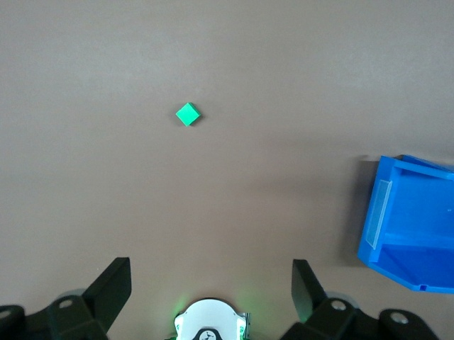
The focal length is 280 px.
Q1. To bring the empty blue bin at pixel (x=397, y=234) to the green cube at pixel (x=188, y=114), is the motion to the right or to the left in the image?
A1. left

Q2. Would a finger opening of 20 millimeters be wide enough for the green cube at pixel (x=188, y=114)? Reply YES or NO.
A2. NO

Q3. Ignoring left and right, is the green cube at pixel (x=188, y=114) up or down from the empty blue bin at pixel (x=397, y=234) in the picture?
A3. up

